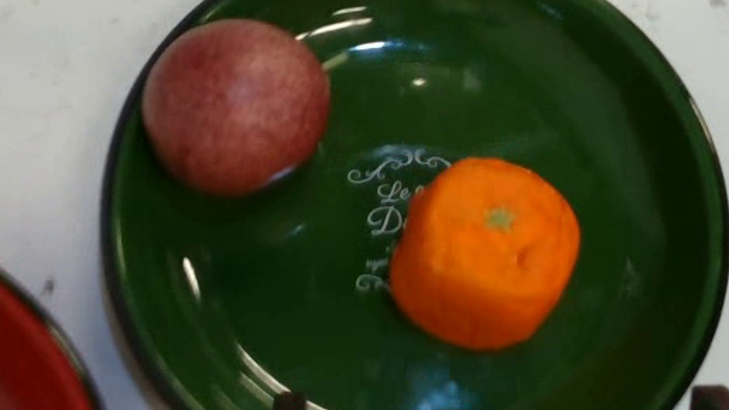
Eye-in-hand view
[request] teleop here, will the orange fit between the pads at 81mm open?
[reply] yes
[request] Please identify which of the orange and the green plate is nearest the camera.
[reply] the orange
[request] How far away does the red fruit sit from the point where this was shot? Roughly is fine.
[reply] around 286mm
